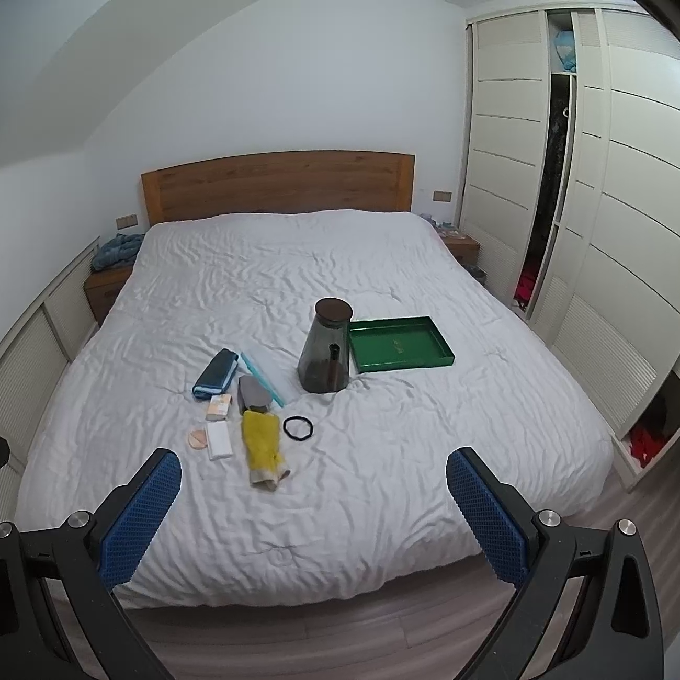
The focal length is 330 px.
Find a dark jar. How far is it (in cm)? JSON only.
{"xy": [325, 347], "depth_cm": 77.8}
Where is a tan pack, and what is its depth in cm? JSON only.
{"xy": [218, 407], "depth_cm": 77.9}
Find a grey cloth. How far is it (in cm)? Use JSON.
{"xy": [252, 393], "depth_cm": 78.9}
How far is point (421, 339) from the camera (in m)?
1.03
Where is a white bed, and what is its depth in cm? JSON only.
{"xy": [362, 496], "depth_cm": 61.6}
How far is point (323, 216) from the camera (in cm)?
178.5
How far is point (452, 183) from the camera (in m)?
2.11
